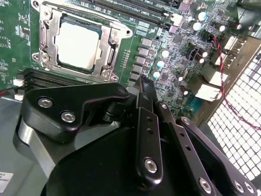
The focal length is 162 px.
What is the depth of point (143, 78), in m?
0.155
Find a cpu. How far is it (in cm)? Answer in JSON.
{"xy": [77, 44], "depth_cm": 16.9}
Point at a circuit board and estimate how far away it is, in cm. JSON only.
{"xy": [14, 29], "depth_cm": 16.9}
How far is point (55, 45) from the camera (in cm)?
17.0
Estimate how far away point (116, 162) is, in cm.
6.9
